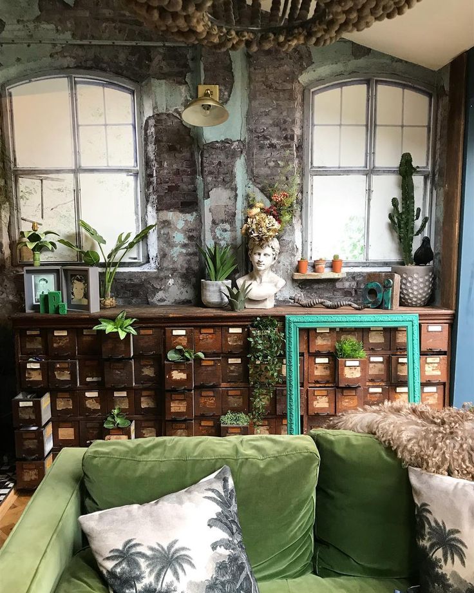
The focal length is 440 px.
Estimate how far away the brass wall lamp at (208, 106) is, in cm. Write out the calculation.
Endpoints: (181, 113), (228, 113)
Real span ~ 31.6 cm
Span in the image = 228 - 181 = 47 px
Depth = focal length * real span / span in the image = 440 * 31.6 / 47 = 295.8 cm
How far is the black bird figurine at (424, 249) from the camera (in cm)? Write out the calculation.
Endpoints: (424, 236), (424, 265)
Real span ~ 22.6 cm
Span in the image = 265 - 236 = 29 px
Depth = focal length * real span / span in the image = 440 * 22.6 / 29 = 342.9 cm
